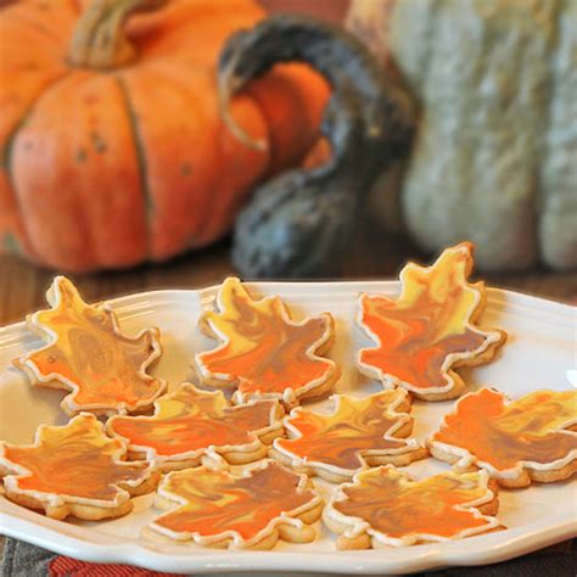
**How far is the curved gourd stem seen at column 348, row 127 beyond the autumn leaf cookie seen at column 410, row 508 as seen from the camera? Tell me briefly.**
The gap is 1.9 feet.

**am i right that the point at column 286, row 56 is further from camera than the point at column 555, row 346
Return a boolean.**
true

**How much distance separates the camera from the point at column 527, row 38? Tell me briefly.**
Its depth is about 4.6 feet.

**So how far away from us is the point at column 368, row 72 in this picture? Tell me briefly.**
4.7 feet.

